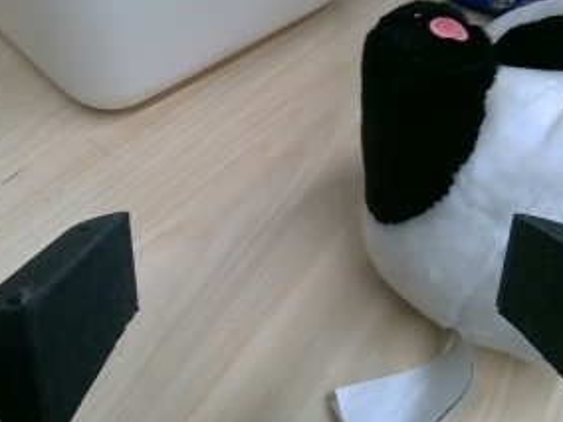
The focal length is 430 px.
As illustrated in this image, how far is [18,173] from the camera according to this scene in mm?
233

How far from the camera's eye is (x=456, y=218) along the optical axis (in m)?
0.16

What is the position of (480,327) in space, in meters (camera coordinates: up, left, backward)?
(-0.047, -0.080, -0.173)

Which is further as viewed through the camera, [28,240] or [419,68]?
[28,240]

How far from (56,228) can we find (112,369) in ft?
0.26

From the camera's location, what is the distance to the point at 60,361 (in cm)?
6.9

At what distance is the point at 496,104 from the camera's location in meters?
0.16

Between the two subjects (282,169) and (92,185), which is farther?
(282,169)

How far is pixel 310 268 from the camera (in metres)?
0.22

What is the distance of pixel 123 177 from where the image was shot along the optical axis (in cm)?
23.9

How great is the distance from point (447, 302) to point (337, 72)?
19.7 cm

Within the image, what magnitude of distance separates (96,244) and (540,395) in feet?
0.70

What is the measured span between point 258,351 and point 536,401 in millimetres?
131

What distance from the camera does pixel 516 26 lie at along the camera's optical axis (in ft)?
0.62

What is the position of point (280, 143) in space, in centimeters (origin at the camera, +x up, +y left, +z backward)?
(4.2, 0.1, -26.7)

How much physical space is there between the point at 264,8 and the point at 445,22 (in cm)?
16.8

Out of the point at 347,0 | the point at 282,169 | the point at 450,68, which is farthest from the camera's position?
the point at 347,0

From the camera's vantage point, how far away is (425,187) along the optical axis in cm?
16.4

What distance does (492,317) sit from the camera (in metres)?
0.17

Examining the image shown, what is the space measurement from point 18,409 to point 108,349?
2.1cm

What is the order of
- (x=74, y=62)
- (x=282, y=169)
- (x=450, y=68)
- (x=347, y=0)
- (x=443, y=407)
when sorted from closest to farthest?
(x=450, y=68) < (x=443, y=407) < (x=74, y=62) < (x=282, y=169) < (x=347, y=0)

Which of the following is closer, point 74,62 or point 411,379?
point 411,379

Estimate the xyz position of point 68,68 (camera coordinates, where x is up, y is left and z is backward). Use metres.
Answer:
(0.076, 0.113, -0.225)
